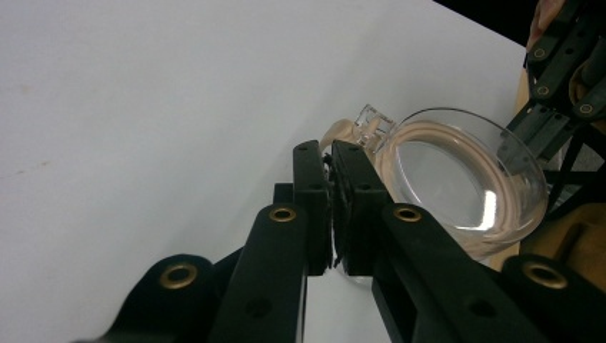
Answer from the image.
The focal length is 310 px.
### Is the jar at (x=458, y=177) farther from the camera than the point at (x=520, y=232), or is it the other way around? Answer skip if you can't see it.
jar at (x=458, y=177)

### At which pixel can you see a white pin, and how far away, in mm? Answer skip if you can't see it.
skip

